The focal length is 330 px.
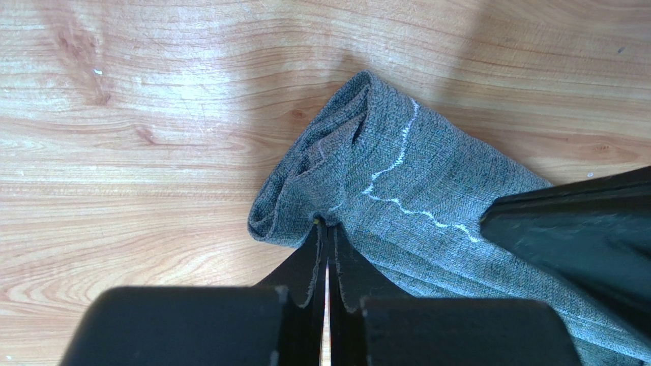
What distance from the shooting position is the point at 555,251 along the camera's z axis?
0.106 metres

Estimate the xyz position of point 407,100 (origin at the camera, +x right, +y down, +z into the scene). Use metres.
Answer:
(0.028, -0.032, 0.122)

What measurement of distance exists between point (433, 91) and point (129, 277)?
170 mm

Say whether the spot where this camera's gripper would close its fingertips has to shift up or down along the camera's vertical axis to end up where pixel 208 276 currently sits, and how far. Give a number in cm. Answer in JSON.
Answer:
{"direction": "down", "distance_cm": 2.9}

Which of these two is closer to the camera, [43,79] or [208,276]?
[43,79]

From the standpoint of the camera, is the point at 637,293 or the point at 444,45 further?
the point at 444,45

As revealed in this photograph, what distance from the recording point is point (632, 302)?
3.97 inches

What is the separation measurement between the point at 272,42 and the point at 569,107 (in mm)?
137

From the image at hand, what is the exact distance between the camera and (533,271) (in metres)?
0.167

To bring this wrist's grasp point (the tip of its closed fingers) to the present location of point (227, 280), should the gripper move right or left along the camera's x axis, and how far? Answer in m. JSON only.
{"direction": "left", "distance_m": 0.054}

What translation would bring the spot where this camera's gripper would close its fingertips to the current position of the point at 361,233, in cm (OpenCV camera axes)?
(1.6, 0.3, 0.6)

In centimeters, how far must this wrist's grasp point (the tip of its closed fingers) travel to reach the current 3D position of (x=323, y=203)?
2.1

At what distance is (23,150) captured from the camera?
0.410 feet

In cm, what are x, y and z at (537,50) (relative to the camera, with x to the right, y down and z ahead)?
(8.6, -5.6, 13.5)

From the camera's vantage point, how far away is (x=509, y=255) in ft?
0.539

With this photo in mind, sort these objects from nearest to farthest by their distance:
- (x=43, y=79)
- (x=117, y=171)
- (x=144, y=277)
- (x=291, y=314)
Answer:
(x=291, y=314) < (x=43, y=79) < (x=117, y=171) < (x=144, y=277)

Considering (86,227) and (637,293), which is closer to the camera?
(637,293)

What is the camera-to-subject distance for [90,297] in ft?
0.549

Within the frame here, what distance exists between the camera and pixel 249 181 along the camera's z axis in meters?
0.147

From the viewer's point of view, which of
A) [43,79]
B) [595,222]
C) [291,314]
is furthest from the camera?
[43,79]

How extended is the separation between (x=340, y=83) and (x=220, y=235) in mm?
91

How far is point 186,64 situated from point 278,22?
0.120 ft

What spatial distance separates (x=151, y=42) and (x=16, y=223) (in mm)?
102

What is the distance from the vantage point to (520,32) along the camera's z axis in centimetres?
13.1

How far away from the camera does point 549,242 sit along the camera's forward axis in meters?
0.105

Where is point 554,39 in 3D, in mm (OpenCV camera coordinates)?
(92, -60, 134)
